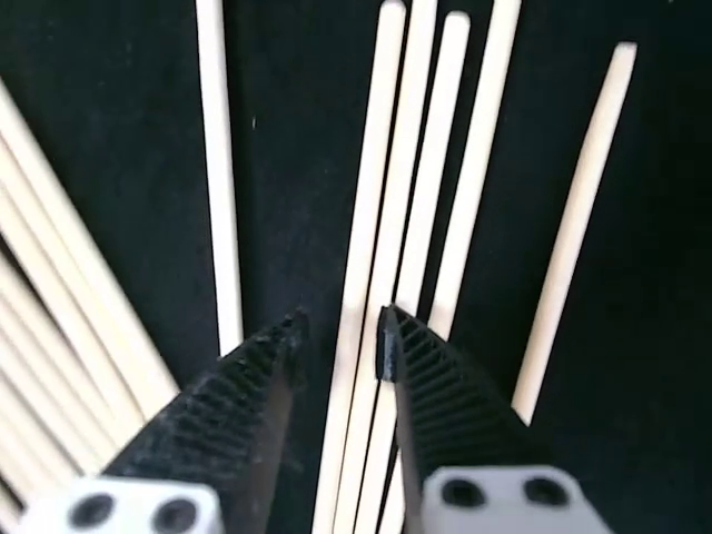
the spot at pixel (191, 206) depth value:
13 cm
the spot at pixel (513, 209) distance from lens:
13 cm
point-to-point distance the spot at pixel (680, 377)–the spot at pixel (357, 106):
11 cm
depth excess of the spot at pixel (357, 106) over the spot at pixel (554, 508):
5 cm
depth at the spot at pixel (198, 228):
13 cm
